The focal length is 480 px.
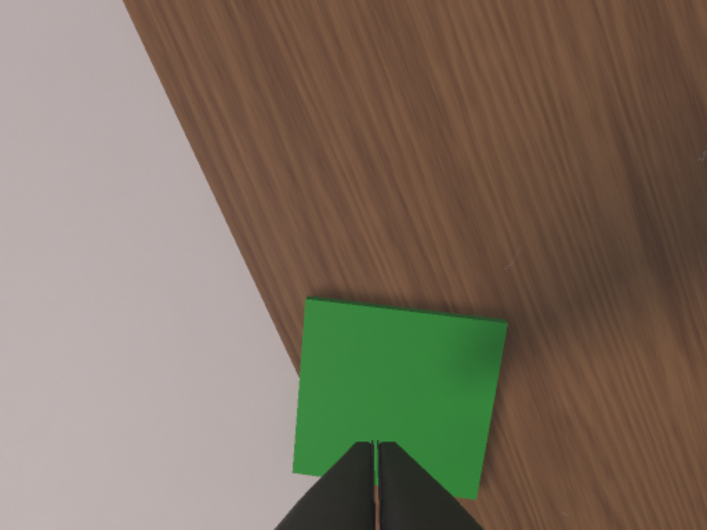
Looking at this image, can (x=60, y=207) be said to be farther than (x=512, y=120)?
Yes

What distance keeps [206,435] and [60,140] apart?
0.434ft

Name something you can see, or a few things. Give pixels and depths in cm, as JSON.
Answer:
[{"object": "tile", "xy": [396, 387], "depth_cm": 18.5}]

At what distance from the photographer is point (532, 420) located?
0.616 feet

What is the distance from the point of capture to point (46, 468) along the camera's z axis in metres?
0.217

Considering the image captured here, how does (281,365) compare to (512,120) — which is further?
(281,365)

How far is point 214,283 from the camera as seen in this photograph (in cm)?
19.0

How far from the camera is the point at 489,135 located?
0.546 ft

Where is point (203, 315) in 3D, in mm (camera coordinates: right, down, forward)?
(-60, 20, 194)

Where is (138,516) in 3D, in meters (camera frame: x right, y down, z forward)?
(-0.098, 0.115, 0.218)

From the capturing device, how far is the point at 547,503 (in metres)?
0.195

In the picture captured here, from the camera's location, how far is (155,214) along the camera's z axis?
0.186 meters

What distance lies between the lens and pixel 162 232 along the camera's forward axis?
7.38 inches

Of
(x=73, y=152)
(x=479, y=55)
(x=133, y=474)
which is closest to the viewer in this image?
(x=479, y=55)

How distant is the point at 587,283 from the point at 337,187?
9.8 cm

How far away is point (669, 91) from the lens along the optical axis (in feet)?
0.519

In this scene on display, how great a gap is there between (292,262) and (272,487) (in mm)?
101
